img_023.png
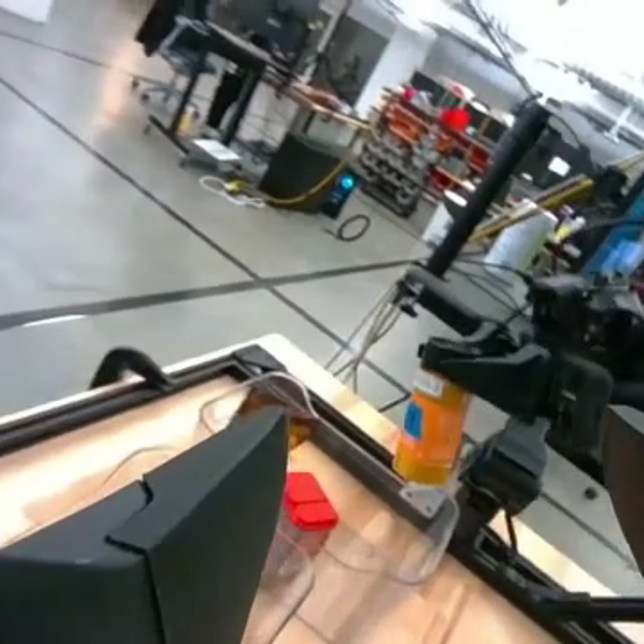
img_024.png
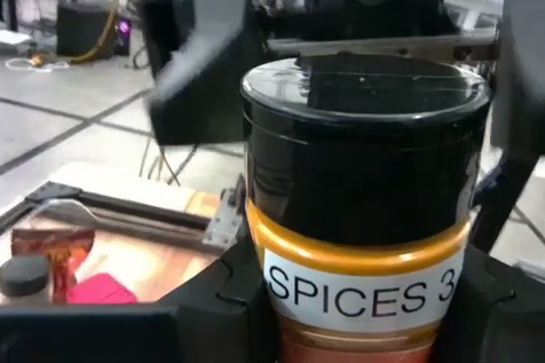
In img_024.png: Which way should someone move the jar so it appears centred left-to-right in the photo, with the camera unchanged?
Left.

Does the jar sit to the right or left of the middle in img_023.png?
Right.

